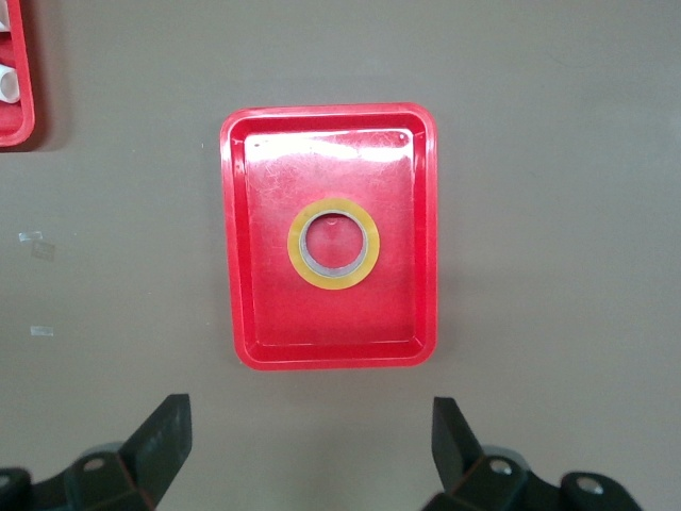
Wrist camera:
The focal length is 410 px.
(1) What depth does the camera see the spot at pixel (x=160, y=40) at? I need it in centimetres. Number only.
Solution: 51.8
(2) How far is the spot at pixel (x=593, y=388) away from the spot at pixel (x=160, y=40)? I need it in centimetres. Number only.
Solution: 74.8
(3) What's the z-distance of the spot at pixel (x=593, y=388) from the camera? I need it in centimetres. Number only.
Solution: 57.8
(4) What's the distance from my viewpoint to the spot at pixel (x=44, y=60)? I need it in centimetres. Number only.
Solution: 52.1
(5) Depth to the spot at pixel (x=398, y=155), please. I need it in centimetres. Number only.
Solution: 53.4
